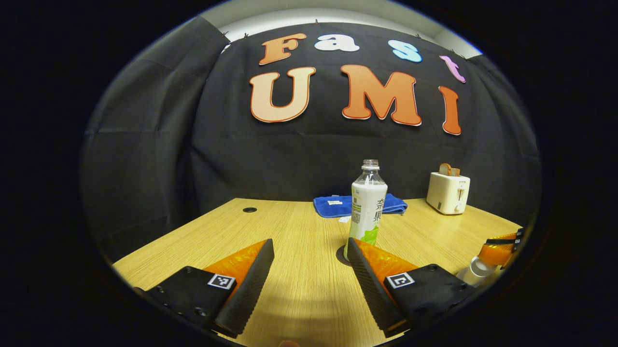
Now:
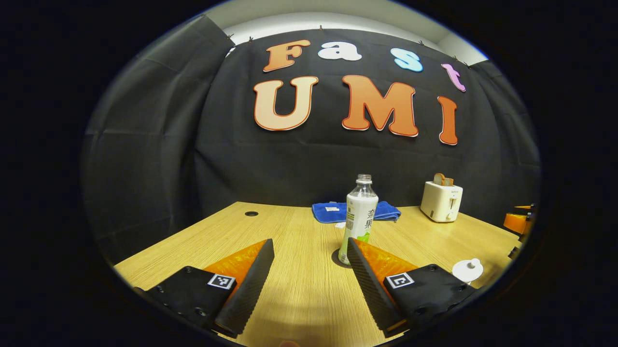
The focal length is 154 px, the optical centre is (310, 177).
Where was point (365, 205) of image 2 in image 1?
[373, 193]
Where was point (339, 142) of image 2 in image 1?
[340, 133]
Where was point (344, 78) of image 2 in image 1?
[342, 67]
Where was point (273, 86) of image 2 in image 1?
[269, 79]
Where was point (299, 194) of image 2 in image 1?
[299, 188]
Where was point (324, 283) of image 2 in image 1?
[329, 284]
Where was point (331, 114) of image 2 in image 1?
[330, 104]
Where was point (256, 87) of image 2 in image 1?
[252, 80]
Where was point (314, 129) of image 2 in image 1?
[313, 119]
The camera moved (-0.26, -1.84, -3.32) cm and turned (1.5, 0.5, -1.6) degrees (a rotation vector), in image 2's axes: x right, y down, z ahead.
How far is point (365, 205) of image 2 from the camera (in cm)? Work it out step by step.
Match in image 1: (373, 193)
Lens distortion: small
Corrected for the turn = (373, 193) rotated by (-1.5, -0.5, 1.6) degrees = (371, 199)
Disparity in x = 371 - 365 = 6 px, too small to triangulate
Estimated depth ≈ 25.9 cm
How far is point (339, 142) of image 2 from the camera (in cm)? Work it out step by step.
Match in image 1: (340, 133)
Lens distortion: too large to triangulate
Estimated depth ≈ 64.5 cm
